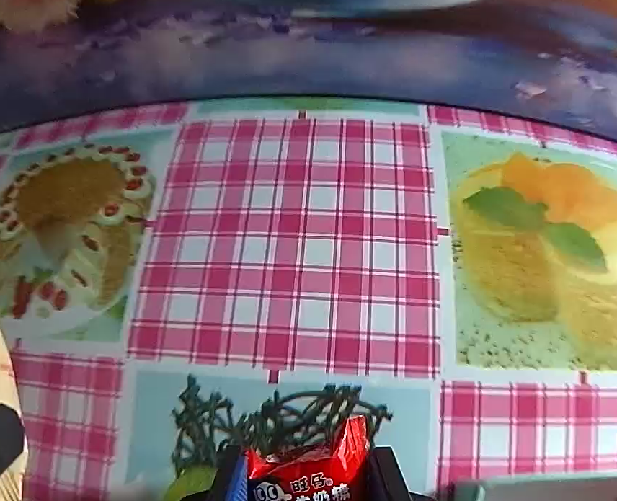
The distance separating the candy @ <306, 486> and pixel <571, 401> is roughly 0.11 meters.
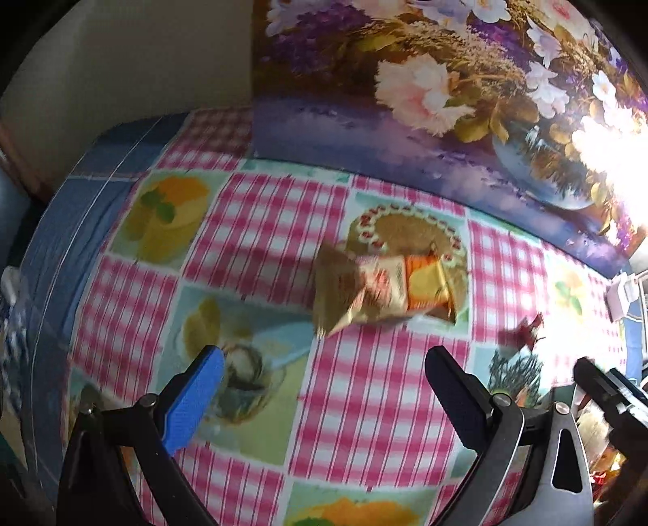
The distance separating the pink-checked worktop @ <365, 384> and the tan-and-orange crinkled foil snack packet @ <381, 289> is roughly 0.07 meters.
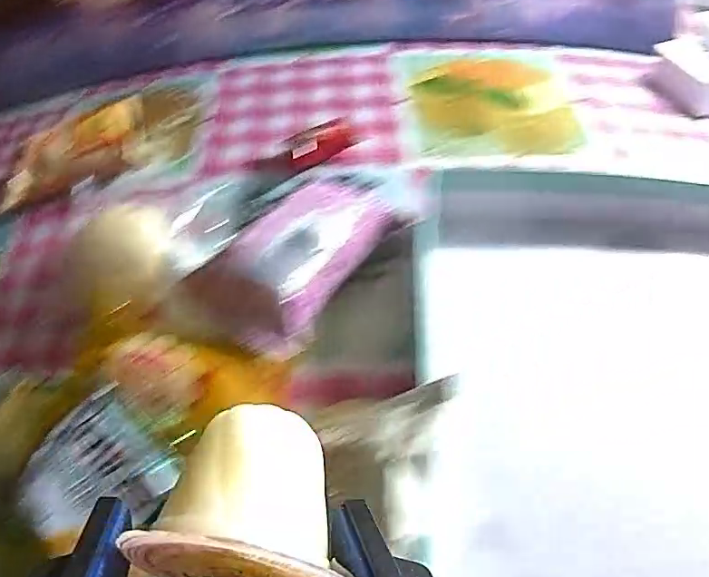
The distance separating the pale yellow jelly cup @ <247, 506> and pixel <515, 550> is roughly 0.14 meters.
